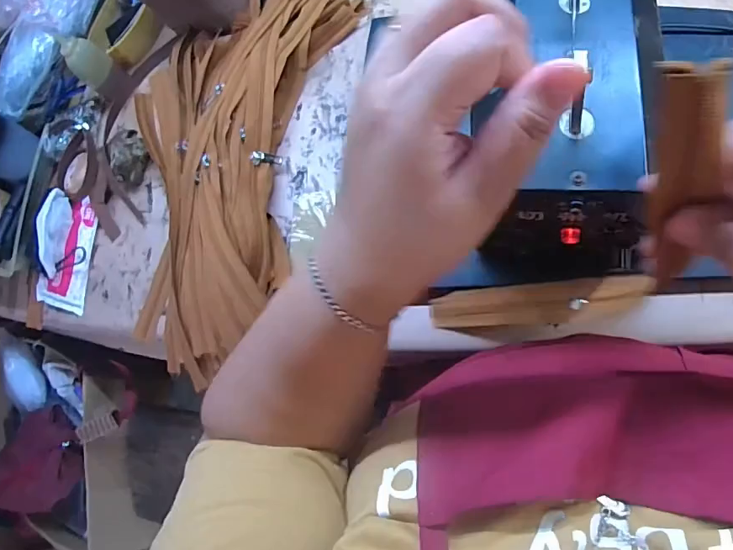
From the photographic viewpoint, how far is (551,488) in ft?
0.659

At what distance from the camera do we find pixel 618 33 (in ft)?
0.900

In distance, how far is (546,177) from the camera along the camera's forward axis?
277mm

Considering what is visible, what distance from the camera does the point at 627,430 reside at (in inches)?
8.63

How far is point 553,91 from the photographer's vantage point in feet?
0.514

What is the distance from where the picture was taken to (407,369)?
0.529m

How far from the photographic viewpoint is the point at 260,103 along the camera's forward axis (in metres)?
0.518

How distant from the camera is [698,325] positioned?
371 millimetres

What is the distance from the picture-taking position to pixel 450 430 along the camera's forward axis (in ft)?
0.837
